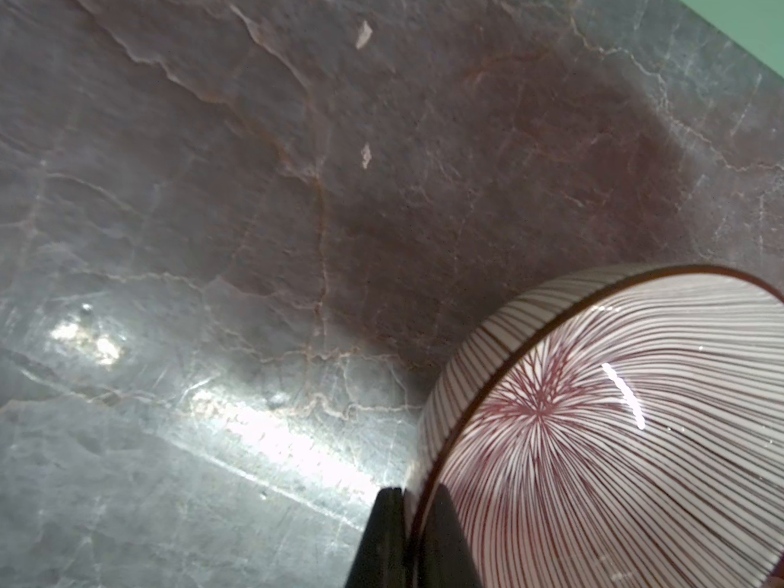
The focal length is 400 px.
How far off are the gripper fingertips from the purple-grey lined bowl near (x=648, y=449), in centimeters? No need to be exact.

roughly 9 cm

